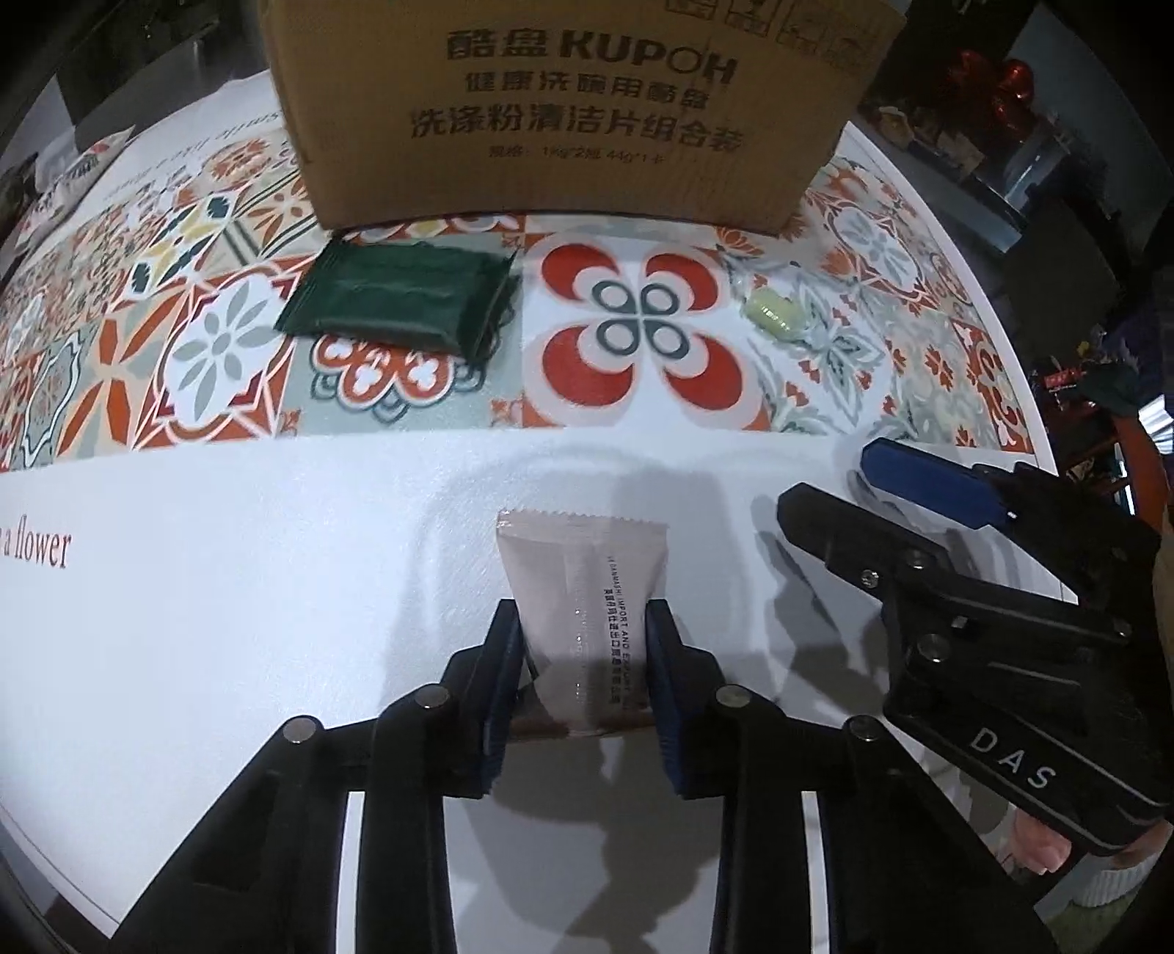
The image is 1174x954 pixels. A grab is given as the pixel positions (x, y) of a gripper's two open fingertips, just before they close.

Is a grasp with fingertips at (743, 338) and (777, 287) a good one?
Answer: Yes

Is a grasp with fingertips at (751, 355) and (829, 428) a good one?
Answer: No

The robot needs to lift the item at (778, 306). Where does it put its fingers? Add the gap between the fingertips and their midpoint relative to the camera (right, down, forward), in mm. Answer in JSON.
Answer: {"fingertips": [[752, 348], [791, 296]], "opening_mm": 48, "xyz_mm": [84, -78, 173]}

